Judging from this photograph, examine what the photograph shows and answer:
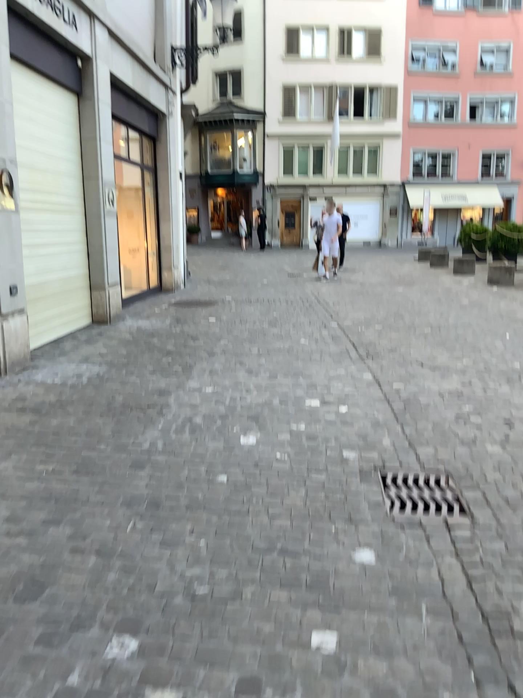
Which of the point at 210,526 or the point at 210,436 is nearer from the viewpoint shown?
the point at 210,526

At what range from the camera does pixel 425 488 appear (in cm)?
299

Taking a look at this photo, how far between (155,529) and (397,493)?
4.02ft

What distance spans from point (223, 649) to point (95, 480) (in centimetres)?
140

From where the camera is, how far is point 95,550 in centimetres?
233

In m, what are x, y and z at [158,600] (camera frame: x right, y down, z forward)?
(-0.36, 0.90, 2.02)

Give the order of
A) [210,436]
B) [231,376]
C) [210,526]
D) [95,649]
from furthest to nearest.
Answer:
[231,376] → [210,436] → [210,526] → [95,649]

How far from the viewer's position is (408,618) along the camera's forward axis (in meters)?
1.96

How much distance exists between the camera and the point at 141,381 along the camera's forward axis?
471 cm

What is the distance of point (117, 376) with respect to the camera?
4.83m

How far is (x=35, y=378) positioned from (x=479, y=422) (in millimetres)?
3425

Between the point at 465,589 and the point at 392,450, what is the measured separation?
1393 mm

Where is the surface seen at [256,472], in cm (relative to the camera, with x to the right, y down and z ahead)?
(-2, 71, 314)

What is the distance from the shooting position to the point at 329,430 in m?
3.79

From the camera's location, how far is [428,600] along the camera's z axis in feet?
6.77

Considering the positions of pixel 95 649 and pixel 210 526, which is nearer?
pixel 95 649

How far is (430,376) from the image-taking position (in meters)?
4.98

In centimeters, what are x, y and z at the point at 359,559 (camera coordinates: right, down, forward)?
(40, 87, 232)

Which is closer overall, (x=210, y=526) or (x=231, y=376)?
(x=210, y=526)

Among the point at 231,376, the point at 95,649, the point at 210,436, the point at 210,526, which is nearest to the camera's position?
the point at 95,649

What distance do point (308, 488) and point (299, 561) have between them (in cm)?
71

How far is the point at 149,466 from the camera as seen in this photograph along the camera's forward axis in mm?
3154

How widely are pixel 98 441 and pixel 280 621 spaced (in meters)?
1.89
